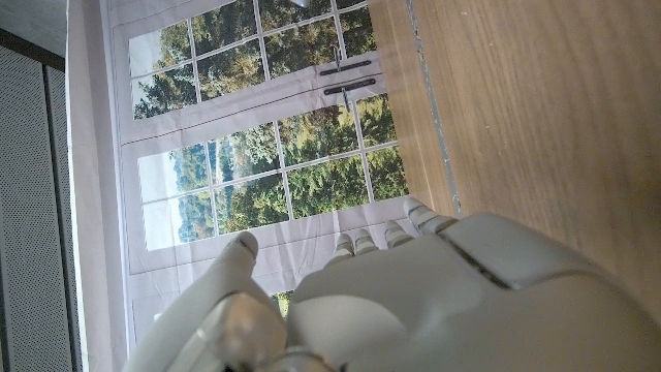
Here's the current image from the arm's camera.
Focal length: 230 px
1. Compared with pixel 166,262, is pixel 561,149 farther from the camera? Write 1 for yes and 0 for no.
0
2. What's the depth to pixel 386,24, in millimeters?
428 mm.
3. Depth to pixel 150,83, please. Use millimeters.
660 mm.
4. How far into the scene is pixel 248,48, counting from the camera, in millimeters?
617 mm.
5. Pixel 517,93 to pixel 166,262, how far, in millimeters?
745 mm.
6. Which sits further from the lens, pixel 517,93 or pixel 58,141?
Pixel 58,141.
7. Determine the distance from pixel 561,149 to pixel 248,48. Use millimeters.
684 mm.
8. Please compute the straight-line distance between pixel 150,83 and pixel 58,141. Use millimeters.
994 mm.
